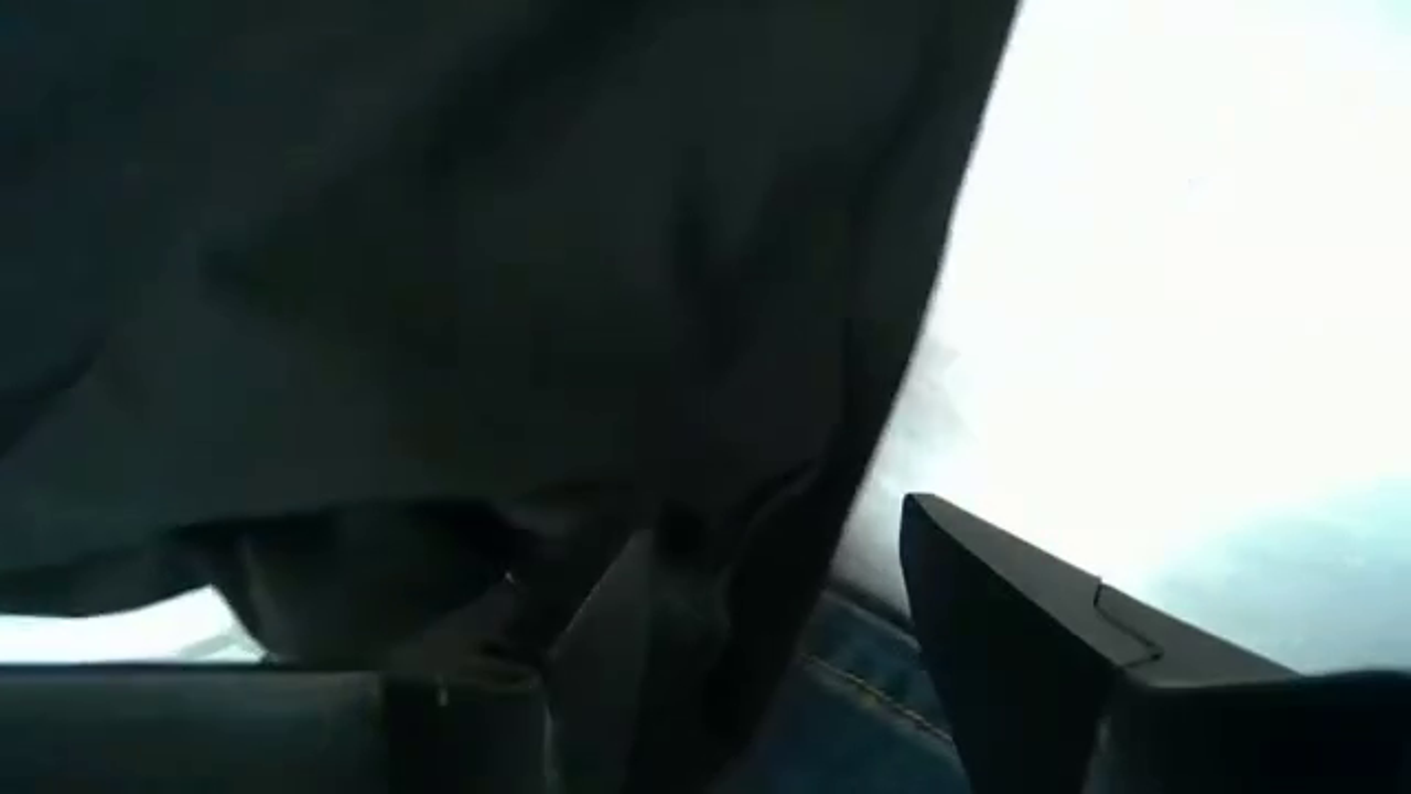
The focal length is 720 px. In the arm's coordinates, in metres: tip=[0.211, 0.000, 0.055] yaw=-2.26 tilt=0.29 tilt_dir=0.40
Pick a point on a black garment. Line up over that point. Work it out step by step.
Black garment: at (468, 265)
Going straight down, the gripper lands at: (812, 443)
Error right in the picture ≈ -0.076 m
Error up in the picture ≈ 0.037 m
Picture right, in the arm's axes = (cos(yaw), sin(yaw)) = (cos(-2.26), sin(-2.26)) = (-0.636, -0.772)
Picture up, in the arm's axes = (-sin(yaw), cos(yaw)) = (0.772, -0.636)
Move = error right * picture right + error up * picture up = -0.076 * (-0.636, -0.772) + 0.037 * (0.772, -0.636) = (0.077, 0.035) m
Target = tip + move = (0.211, 0.000) + (0.077, 0.035) = (0.288, 0.035) m
Length of the move = sqrt(0.077^2 + 0.035^2) = 0.085 m
Lined up to begin with (within 0.02 m)? 0.085 >= 0.02, so no
